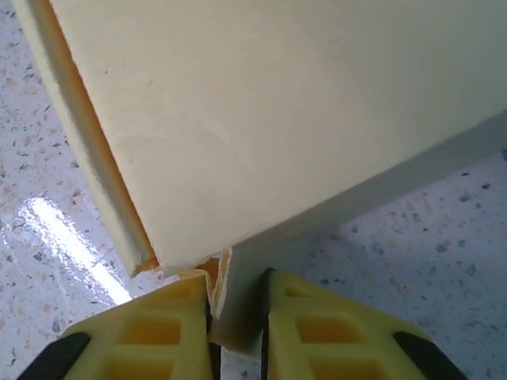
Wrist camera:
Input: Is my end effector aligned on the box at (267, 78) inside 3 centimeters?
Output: Nope
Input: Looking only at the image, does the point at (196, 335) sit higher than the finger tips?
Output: Nope
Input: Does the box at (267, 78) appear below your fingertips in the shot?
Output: Nope
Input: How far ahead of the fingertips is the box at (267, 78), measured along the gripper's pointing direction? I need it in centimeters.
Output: About 1.1 centimeters
